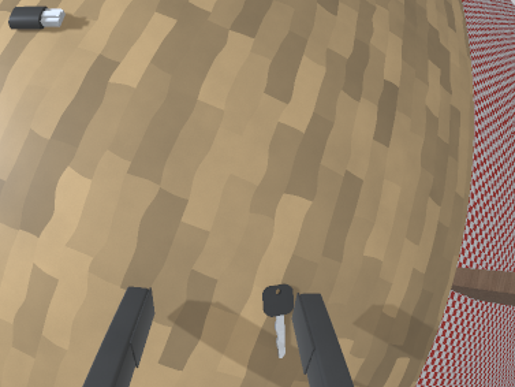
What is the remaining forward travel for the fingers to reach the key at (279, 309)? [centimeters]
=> 2.2
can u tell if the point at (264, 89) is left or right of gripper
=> right
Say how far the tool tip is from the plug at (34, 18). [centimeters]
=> 22.8
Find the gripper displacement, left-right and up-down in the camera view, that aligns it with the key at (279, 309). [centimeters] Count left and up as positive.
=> -3.6, -2.3
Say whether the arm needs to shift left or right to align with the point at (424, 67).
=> right
